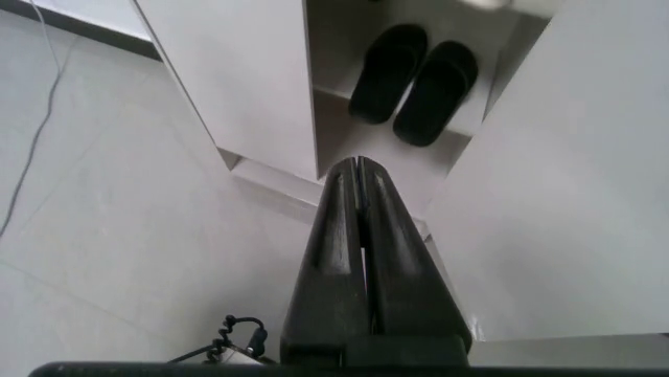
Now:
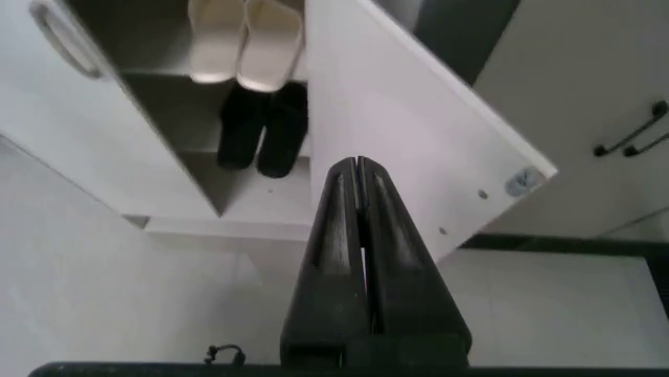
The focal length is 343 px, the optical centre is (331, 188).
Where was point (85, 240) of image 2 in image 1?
[177, 167]
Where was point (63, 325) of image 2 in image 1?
[136, 244]
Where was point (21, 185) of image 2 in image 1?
[137, 100]
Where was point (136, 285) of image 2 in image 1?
[213, 227]
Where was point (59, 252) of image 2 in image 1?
[151, 172]
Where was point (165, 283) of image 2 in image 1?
[242, 234]
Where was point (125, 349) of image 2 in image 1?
[186, 288]
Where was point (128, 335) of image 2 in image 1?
[192, 275]
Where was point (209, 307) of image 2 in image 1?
[279, 274]
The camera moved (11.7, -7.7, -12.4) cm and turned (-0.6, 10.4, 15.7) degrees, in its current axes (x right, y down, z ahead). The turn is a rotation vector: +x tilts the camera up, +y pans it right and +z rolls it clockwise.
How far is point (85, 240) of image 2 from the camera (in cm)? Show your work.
Match in image 1: (177, 167)
Lens distortion: small
Corrected for the turn = (177, 167) rotated by (0.6, -10.4, -15.7) degrees = (95, 217)
Parallax in y = 217 - 240 = -23 px
Pixels from centre = 217 - 188 = 29 px
Depth = (focal length * move down - pixels from centre * move ahead) / parallax = (343 * (-7.7) - 29 * (-12.4)) / (-23) = (-2641.1 - (-359.6)) / (-23) = -2281.5 / (-23) = 99.2 cm
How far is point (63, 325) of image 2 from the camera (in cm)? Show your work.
Match in image 1: (136, 244)
Lens distortion: small
Corrected for the turn = (136, 244) rotated by (0.6, -10.4, -15.7) degrees = (71, 313)
Parallax in y = 313 - 325 = -12 px
Pixels from centre = 313 - 188 = 125 px
Depth = (focal length * move down - pixels from centre * move ahead) / parallax = (343 * (-7.7) - 125 * (-12.4)) / (-12) = (-2641.1 - (-1550)) / (-12) = -1091.1 / (-12) = 90.9 cm
